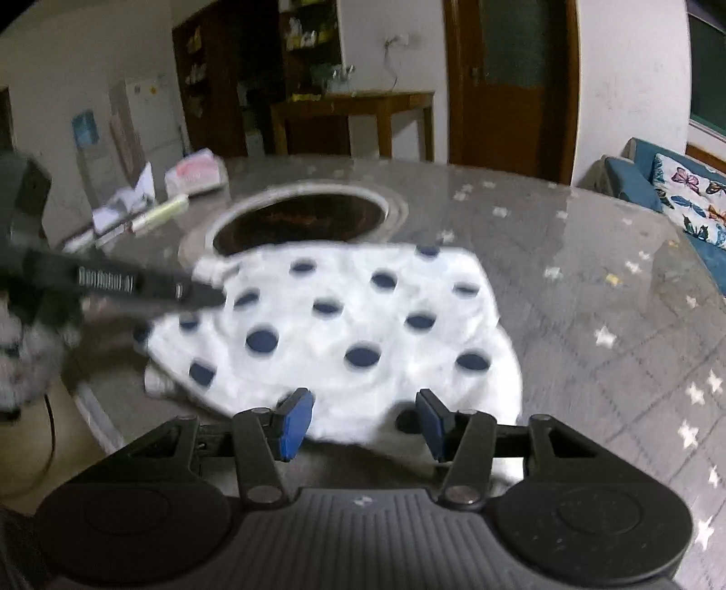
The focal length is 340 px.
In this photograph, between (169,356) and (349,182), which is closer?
(169,356)

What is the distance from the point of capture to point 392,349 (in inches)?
7.92

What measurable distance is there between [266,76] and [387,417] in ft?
12.790

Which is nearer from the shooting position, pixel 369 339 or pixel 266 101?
pixel 369 339

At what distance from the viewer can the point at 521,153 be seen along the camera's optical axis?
77.86 inches

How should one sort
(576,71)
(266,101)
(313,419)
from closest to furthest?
(313,419) → (576,71) → (266,101)

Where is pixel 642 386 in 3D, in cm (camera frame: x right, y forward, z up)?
(20.6, 18.1, -5.3)

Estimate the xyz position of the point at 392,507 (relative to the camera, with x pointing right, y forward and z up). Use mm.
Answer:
(5, 52, -34)

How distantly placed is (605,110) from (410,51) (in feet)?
4.359

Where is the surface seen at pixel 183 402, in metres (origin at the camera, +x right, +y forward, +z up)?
(-0.126, 0.207, -0.062)

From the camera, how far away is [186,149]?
10.258ft

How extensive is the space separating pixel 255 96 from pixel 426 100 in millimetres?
2341

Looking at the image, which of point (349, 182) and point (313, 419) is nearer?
point (313, 419)

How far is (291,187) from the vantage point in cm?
56.9

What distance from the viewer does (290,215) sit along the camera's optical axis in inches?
18.21

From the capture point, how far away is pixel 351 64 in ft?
6.581

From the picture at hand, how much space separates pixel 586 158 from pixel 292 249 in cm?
217.5

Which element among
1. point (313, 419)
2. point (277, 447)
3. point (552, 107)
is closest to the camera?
point (277, 447)

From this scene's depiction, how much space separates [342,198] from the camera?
50.0 centimetres

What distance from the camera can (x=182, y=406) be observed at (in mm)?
205

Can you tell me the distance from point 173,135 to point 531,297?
12.566 feet

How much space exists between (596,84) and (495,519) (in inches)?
90.67

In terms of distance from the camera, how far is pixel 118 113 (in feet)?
7.470
